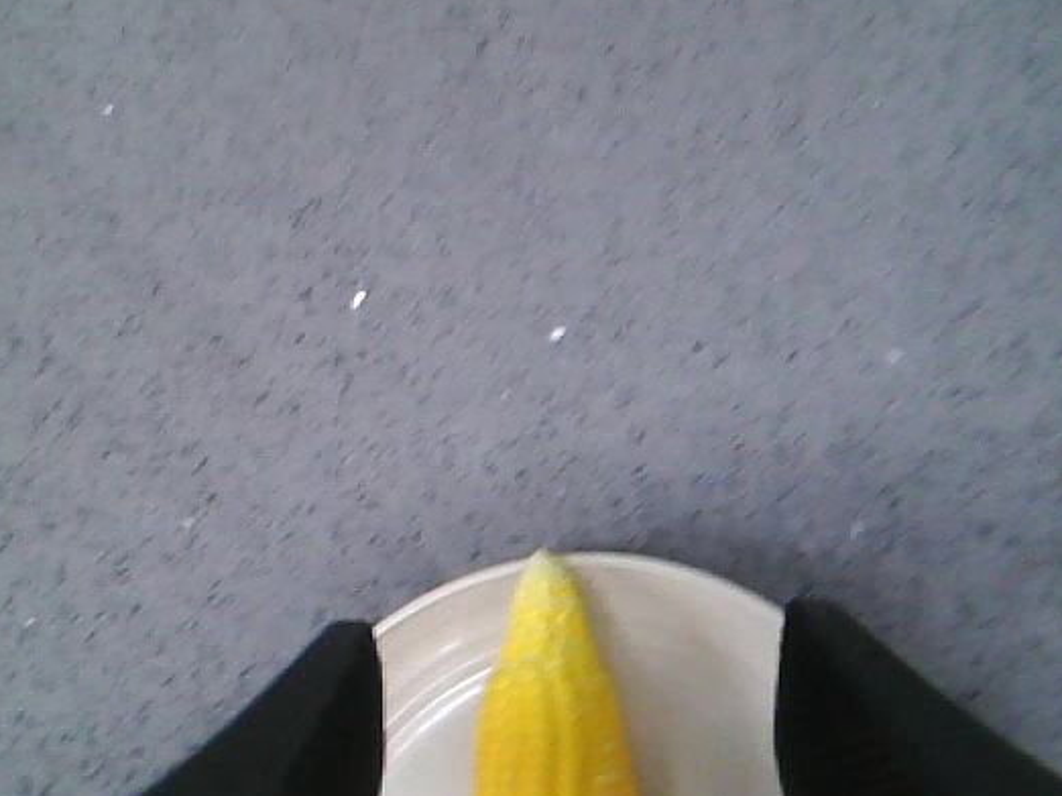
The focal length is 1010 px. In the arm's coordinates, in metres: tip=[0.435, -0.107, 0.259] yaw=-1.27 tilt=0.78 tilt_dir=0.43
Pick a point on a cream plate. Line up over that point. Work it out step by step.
Cream plate: pixel (711, 711)
Where the gripper would land: (638, 767)
Gap right in the picture ≈ 0.020 m
Gap up in the picture ≈ 0.017 m
Picture right, in the arm's axes = (cos(yaw), sin(yaw)) = (cos(-1.27), sin(-1.27)) = (0.296, -0.955)
Picture up, in the arm's axes = (-sin(yaw), cos(yaw)) = (0.955, 0.296)
Move = gap right * picture right + gap up * picture up = 0.020 * (0.296, -0.955) + 0.017 * (0.955, 0.296) = (0.022, -0.014) m
Target = tip + move = (0.435, -0.107) + (0.022, -0.014) = (0.457, -0.121) m
Distance to move = sqrt(0.022^2 + (-0.014)^2) = 0.026 m
Already lined up (within 0.02 m)? 0.026 >= 0.02, so no
